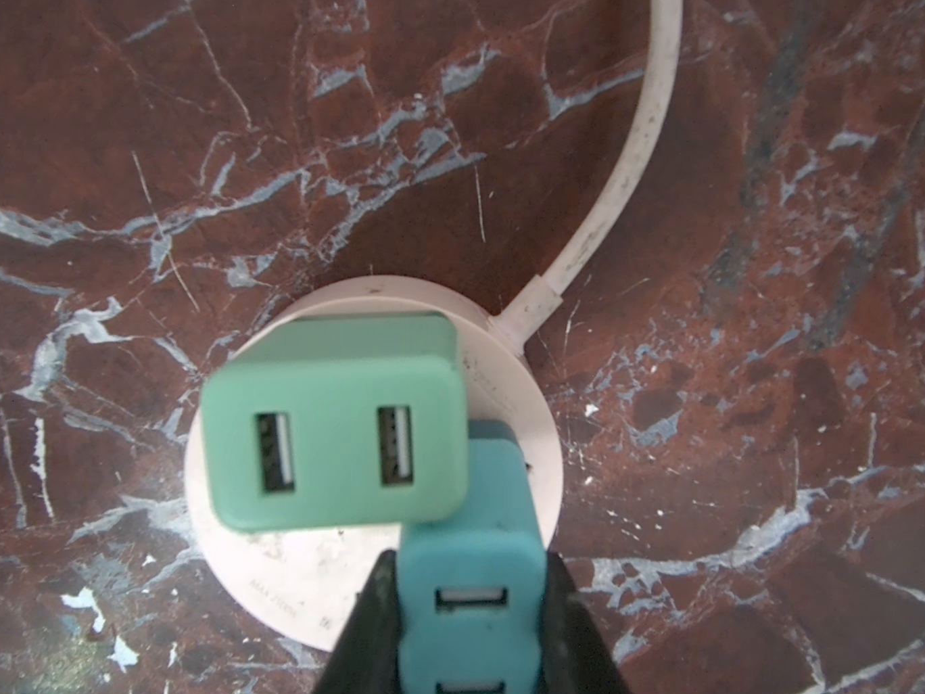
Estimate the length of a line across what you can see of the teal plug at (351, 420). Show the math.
Real size ≈ 3.9 cm
Endpoints: (203, 430), (466, 413)
Size in pixels = √((466 - 203)² + (430 - 413)²) = 264 px
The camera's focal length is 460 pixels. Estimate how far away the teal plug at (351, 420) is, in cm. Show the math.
Distance from the camera = focal length × real size / size in pixels = 460 × 3.9 / 264 = 6.8 cm
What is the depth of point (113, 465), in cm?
14.7
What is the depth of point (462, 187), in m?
0.136
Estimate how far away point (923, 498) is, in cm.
17.0
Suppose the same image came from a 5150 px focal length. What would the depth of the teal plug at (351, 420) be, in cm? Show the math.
Distance from the camera = focal length × real size / size in pixels = 5150 × 3.9 / 264 = 76.1 cm
